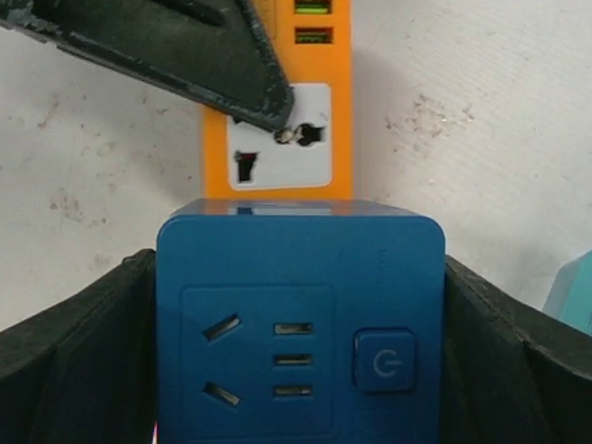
[INFO] more distant of pixel 21,170 / pixel 571,411: pixel 21,170
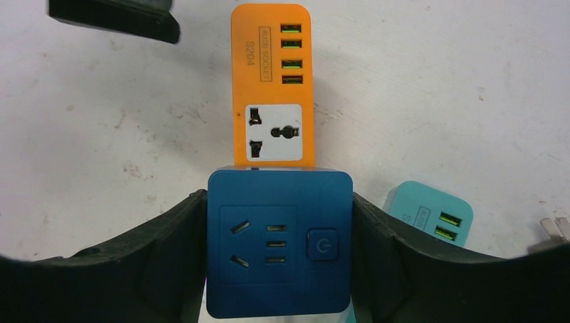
[INFO] more distant of pixel 157,126 / pixel 168,20: pixel 157,126
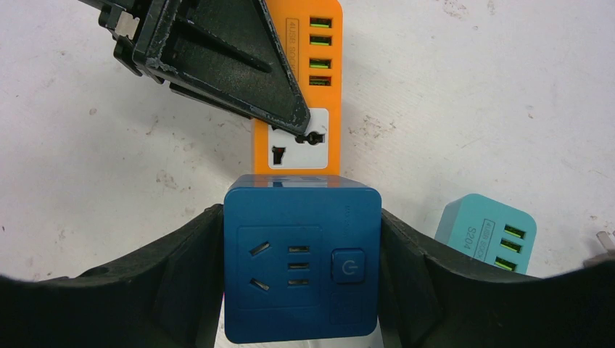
[INFO] more distant of pixel 480,188 / pixel 431,262: pixel 480,188
